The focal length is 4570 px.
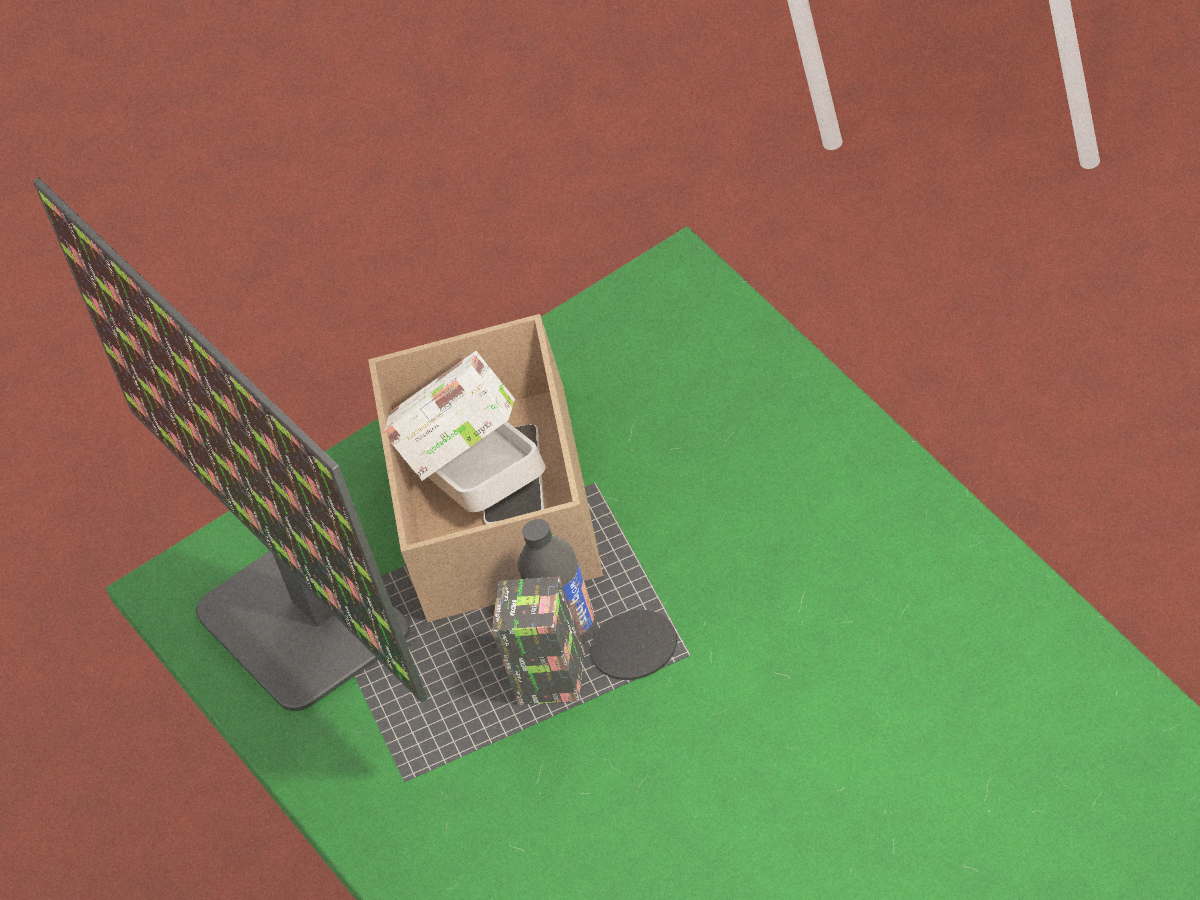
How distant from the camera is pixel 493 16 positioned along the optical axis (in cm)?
687.6

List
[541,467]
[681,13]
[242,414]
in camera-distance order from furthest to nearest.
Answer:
[681,13], [541,467], [242,414]

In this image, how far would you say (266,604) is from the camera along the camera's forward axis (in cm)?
507.4

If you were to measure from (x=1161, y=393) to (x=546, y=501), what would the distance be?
1279mm

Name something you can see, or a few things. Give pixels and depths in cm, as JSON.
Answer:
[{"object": "monitor", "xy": [265, 480], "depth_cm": 478.5}, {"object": "tray", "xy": [490, 469], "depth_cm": 509.7}]

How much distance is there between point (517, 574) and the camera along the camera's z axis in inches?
196.32

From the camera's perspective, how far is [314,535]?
186.66 inches

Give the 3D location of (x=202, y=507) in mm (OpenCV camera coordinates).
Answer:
(-549, 79, 6318)

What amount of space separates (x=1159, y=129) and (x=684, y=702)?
1843 mm

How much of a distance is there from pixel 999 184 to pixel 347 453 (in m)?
1.509

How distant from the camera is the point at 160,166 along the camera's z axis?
6809mm

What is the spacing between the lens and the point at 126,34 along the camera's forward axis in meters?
7.030

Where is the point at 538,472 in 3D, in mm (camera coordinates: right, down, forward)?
(-68, 25, 5047)

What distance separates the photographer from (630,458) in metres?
5.120

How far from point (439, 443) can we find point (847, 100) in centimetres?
169.7

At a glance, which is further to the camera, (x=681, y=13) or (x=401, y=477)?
(x=681, y=13)

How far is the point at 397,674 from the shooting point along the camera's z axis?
4.792 meters
